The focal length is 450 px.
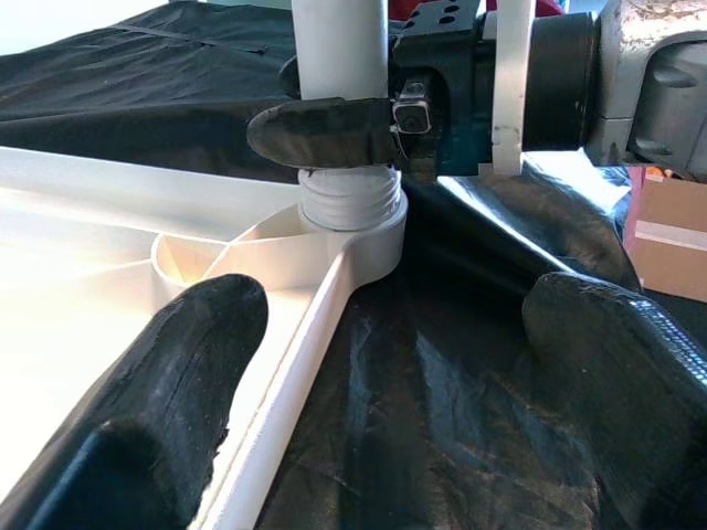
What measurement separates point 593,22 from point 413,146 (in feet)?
0.195

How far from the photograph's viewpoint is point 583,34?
0.407 ft

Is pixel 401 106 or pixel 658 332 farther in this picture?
pixel 401 106

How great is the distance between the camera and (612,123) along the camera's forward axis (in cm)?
12.8

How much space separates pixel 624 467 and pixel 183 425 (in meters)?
0.065

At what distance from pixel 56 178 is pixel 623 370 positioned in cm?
26.7

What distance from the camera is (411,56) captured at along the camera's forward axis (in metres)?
0.134

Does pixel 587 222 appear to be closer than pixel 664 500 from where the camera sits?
No

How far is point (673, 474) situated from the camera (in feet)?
0.192

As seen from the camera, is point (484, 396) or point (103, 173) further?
point (103, 173)

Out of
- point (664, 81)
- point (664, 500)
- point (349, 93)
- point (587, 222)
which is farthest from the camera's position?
point (587, 222)

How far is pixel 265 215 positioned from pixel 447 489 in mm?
138

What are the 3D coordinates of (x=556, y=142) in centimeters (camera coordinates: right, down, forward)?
(5.9, -3.6, 13.5)

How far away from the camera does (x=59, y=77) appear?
392 mm

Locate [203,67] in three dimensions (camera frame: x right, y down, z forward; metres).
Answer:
(-0.138, -0.173, 0.400)

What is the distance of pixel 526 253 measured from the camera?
190 mm

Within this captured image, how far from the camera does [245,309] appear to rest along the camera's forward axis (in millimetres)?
88

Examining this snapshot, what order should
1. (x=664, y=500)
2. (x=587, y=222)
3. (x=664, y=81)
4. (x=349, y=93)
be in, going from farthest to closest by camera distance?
(x=587, y=222)
(x=349, y=93)
(x=664, y=81)
(x=664, y=500)

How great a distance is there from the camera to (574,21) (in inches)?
4.99

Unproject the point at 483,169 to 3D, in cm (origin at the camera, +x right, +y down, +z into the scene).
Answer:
(4.0, -3.0, 14.6)

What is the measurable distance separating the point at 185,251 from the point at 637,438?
178 millimetres

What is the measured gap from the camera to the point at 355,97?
156 millimetres

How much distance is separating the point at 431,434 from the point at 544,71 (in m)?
0.118
